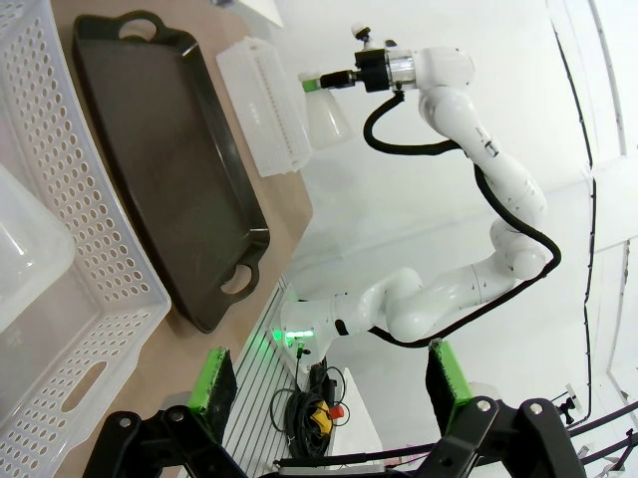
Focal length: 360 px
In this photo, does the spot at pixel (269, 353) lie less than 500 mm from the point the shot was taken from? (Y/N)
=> N
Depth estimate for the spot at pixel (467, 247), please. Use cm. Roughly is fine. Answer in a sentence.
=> Along the camera's viewing axis, the spot at pixel (467, 247) is 181 cm out.
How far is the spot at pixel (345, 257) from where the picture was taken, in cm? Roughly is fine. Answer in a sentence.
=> The spot at pixel (345, 257) has a depth from the camera of 189 cm.
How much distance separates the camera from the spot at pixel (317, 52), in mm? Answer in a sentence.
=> Seen from the camera, the spot at pixel (317, 52) lies at a depth of 1498 mm.
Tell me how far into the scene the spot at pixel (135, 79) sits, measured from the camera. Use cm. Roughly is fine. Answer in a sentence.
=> The camera is separated from the spot at pixel (135, 79) by 39 cm.
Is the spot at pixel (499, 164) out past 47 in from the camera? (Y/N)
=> N
